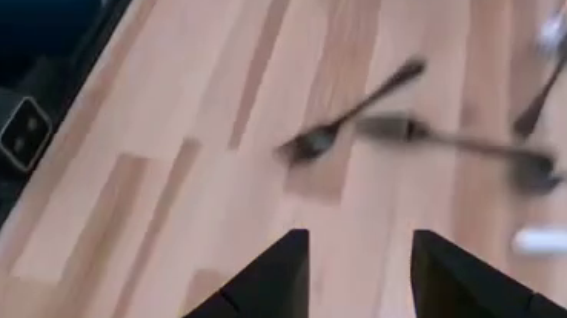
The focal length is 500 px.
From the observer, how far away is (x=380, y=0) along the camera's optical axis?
0.506 metres

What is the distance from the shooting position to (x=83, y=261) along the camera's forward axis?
360mm

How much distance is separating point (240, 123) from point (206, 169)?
0.168ft

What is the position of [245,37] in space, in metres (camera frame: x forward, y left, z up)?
(0.472, 0.035, 0.113)

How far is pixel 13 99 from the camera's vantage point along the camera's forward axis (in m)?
0.360

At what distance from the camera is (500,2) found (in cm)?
51.5

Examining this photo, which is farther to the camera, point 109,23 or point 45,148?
point 109,23

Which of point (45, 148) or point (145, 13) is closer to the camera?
point (45, 148)

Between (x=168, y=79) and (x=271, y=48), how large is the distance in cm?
9.8

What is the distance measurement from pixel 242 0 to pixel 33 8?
371 mm

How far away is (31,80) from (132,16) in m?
0.125

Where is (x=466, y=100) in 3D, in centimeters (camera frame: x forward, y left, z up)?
(44.9, -16.8, 5.4)

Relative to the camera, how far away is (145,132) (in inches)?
16.33

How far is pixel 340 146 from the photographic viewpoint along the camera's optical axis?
418 millimetres

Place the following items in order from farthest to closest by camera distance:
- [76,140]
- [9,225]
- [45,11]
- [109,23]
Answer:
[45,11], [109,23], [76,140], [9,225]

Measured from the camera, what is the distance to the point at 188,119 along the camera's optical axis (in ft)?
1.391

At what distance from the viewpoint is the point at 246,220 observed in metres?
0.382

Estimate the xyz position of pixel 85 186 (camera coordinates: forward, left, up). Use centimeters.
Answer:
(38.9, 15.0, -2.1)

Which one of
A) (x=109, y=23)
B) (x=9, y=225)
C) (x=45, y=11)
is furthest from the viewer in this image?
(x=45, y=11)

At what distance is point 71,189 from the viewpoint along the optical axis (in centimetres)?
38.7

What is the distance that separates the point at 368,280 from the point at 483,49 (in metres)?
0.266

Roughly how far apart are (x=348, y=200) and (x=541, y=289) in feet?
0.531
